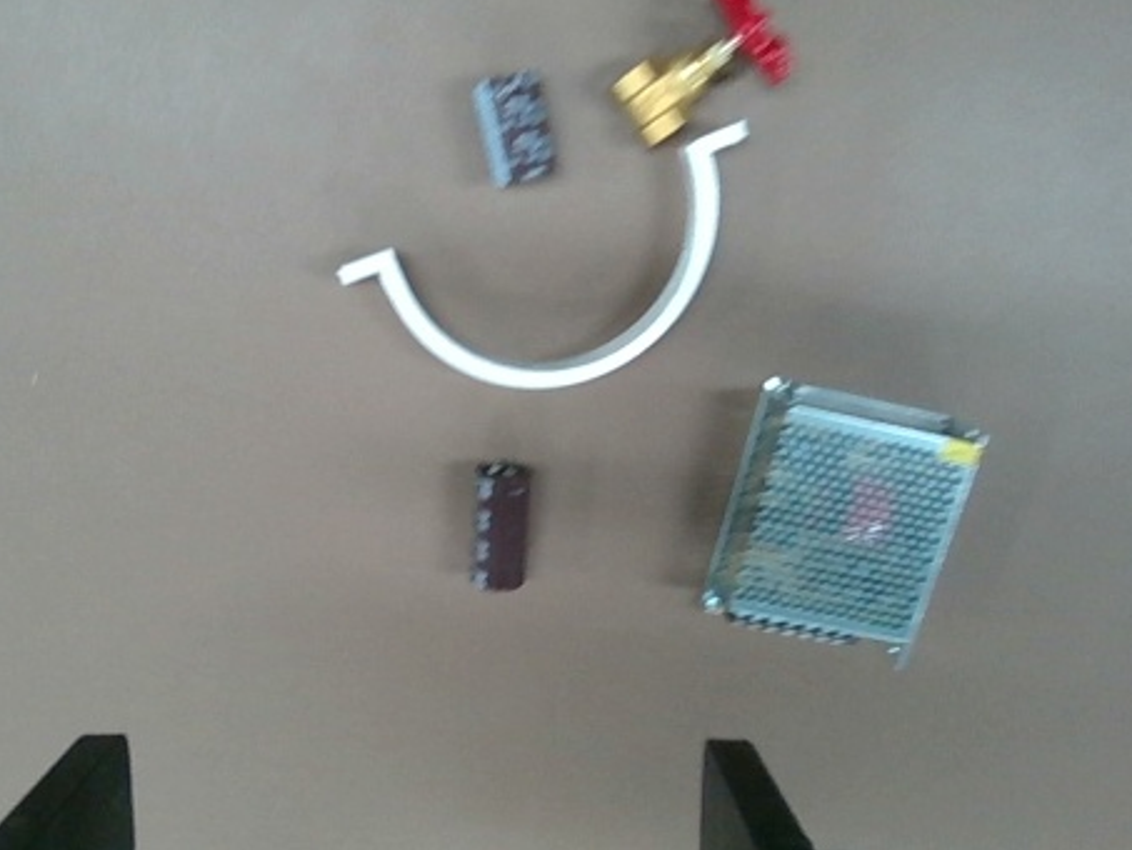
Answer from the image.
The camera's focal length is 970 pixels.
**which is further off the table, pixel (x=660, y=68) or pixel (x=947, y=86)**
Pixel (x=660, y=68).

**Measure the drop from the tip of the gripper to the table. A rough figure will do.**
341 millimetres.

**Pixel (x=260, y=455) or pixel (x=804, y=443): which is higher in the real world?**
Pixel (x=804, y=443).

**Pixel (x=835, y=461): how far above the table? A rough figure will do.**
39 millimetres.

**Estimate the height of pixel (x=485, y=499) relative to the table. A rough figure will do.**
22 millimetres.

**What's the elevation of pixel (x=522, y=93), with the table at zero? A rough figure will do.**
24 millimetres.

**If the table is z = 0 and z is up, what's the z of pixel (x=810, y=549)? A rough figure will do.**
39 millimetres.

